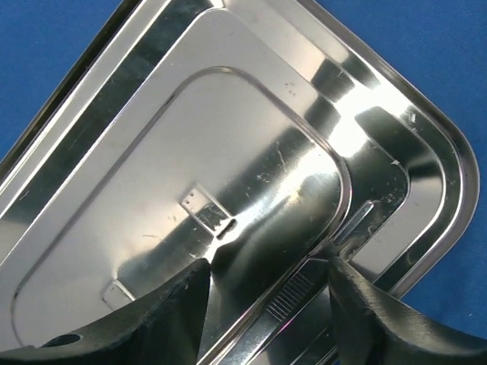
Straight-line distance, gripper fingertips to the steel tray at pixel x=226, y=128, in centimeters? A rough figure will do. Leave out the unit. 6
